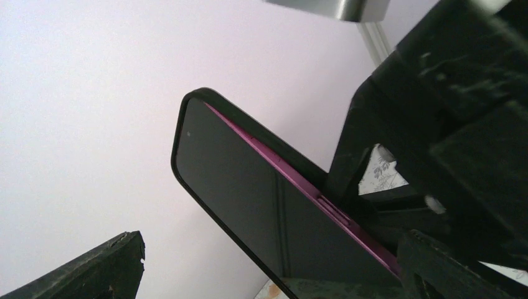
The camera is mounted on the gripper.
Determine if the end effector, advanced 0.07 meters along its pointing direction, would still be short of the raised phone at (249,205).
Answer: No.
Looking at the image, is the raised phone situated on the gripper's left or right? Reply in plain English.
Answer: Easy: left.
